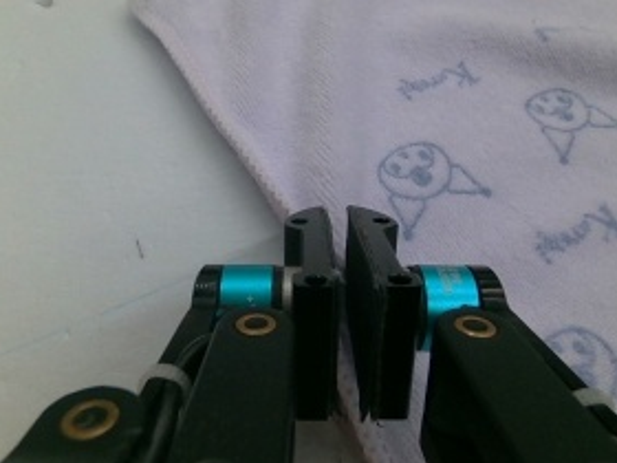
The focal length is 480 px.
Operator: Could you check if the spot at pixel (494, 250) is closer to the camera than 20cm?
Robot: yes
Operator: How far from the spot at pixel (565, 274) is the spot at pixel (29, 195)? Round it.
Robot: 12cm
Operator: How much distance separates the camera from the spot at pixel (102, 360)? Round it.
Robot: 10cm
